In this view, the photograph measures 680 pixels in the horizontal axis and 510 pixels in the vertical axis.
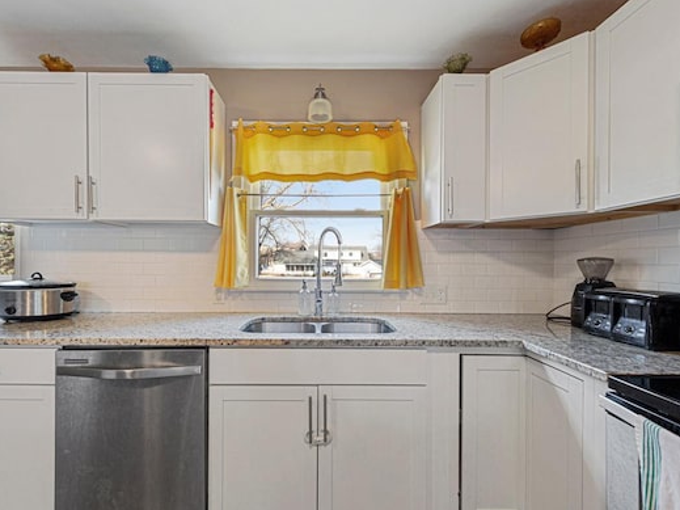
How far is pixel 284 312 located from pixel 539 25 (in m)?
1.93

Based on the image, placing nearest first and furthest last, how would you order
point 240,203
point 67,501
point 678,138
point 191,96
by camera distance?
point 678,138 < point 67,501 < point 191,96 < point 240,203

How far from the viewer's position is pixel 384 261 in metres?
2.45

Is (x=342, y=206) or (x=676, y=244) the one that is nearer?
(x=676, y=244)

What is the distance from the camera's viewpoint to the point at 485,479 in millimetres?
1721

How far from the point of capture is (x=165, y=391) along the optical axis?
1662 mm

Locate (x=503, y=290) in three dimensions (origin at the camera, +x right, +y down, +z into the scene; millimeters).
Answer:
(963, 209, 2489)

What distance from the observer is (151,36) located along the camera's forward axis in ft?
7.03

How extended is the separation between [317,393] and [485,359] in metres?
0.70

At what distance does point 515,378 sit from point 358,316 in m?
0.89

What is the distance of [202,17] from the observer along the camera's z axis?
1989 millimetres

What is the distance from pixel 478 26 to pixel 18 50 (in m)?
2.46

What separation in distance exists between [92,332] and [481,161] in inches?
77.2

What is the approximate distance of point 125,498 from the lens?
164 centimetres

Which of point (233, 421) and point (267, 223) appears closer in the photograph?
point (233, 421)

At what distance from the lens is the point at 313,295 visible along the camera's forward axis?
2.38 meters

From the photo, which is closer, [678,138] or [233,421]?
[678,138]

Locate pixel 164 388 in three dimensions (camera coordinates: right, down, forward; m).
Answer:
(-0.70, 0.53, 1.66)

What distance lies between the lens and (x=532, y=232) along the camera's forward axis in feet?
8.17

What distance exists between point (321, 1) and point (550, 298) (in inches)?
78.9

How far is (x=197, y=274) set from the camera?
2.46 m

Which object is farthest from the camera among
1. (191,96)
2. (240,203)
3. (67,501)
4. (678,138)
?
(240,203)

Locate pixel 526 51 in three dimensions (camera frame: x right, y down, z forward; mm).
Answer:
(1026, -1121, 2344)
